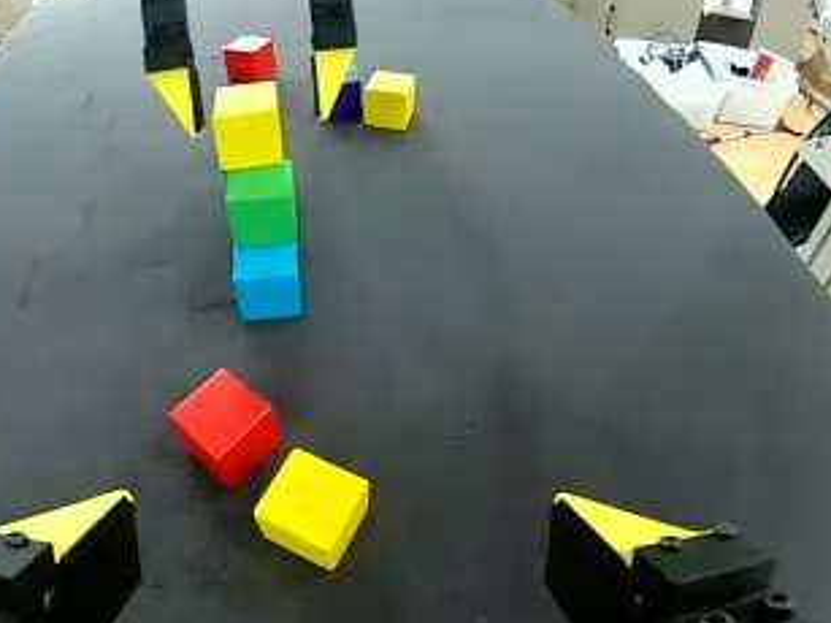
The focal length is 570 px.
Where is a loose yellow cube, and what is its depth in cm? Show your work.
Location: (315, 505)
Opposite edges: (269, 484), (355, 530)
Size in pixels = √((355 - 269)² + (530 - 484)²) = 98 px
Real size ≈ 3.5 cm
Depth = focal length · real size / size in pixels = 570 · 3.5 / 98 = 20.4 cm
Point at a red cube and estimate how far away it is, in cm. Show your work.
Location: (223, 426)
Opposite edges: (192, 390), (264, 462)
Size in pixels = √((264 - 192)² + (462 - 390)²) = 102 px
Real size ≈ 4.2 cm
Depth = focal length · real size / size in pixels = 570 · 4.2 / 102 = 23.5 cm
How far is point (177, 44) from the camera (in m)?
0.244
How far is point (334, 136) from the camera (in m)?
0.389
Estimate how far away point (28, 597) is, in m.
0.062
